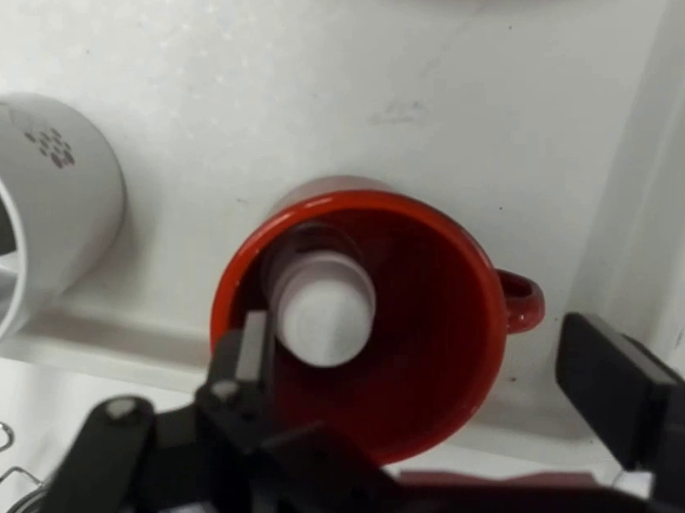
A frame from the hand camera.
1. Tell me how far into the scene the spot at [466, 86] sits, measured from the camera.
Looks like 24.8 cm.
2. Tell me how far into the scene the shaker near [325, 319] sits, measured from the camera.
Looks like 17.0 cm.
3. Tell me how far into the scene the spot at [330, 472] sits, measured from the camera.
Looks like 8.9 cm.
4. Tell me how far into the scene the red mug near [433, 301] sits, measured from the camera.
Looks like 23.1 cm.
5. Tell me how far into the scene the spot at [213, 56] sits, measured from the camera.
Looks like 24.0 cm.
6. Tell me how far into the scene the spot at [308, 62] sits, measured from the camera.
Looks like 24.3 cm.
